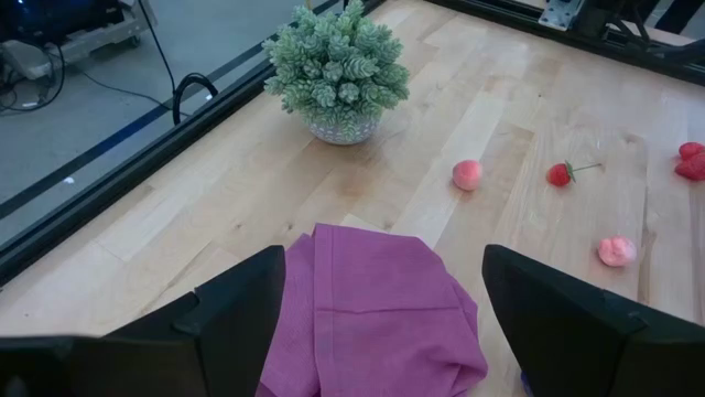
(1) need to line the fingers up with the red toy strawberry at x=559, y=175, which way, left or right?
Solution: right
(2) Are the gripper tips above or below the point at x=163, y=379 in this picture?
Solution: above
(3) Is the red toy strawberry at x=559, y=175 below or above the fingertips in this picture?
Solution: above
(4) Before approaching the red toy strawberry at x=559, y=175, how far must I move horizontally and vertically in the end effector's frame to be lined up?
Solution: right: 224 millimeters and down: 57 millimeters
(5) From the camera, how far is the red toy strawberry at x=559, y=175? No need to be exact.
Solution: 410 millimeters
